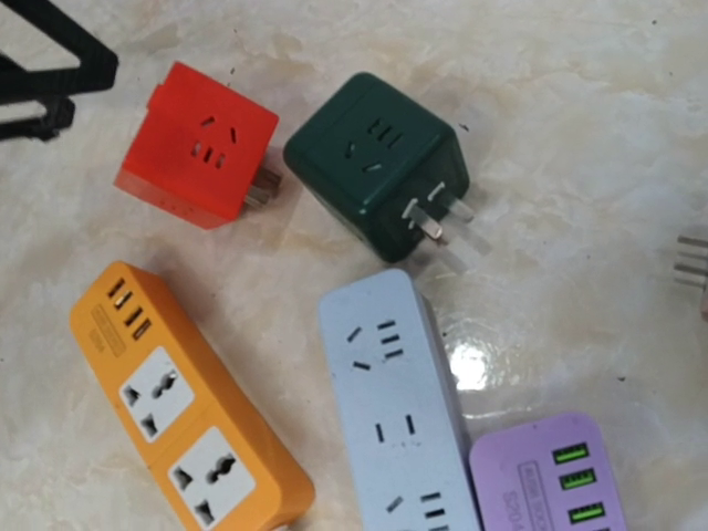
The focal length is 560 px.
Does the light blue power strip at (398,420) or the spot at pixel (23,120) sit farther from the camera? Answer in JSON.
Answer:
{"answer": "spot at pixel (23,120)"}
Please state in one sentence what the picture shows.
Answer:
The picture shows several colourful power strips and cube-shaped plug adapters, including red, dark green, orange, light blue and purple ones, lying on a pale surface.
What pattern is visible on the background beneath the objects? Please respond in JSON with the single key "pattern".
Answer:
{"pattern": "marbled"}
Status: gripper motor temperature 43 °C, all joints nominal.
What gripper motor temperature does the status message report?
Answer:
43 °C
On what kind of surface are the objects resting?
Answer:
A pale, glossy, flat surface
how far is the light blue power strip at (398,420) from the spot at pixel (441,449) in real life
Use cm. Round it. Answer in JSON.
Answer:
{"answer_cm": 2}
